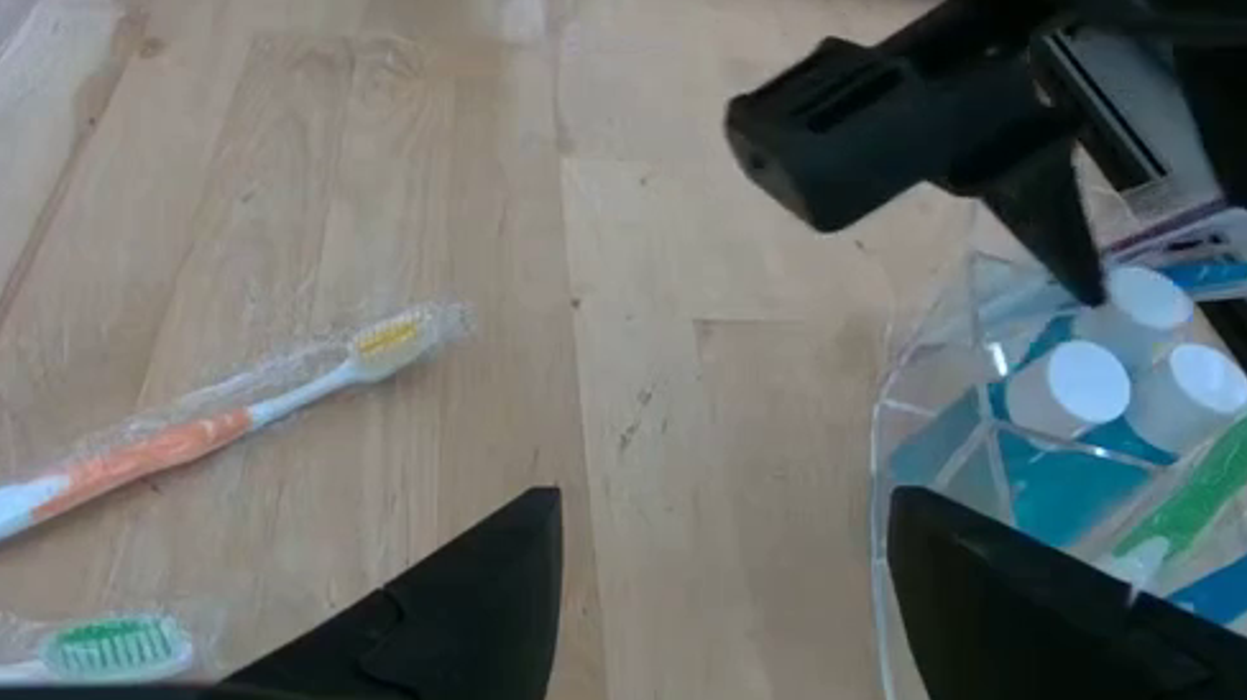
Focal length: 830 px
If you were aiming the camera, would you swing it left or right to put the white cap at <1069, 389> dead centre?
Answer: Right
Turning the image 90 degrees counterclockwise, in which half would the white cap at <1069, 389> land, top or bottom?
Answer: Top
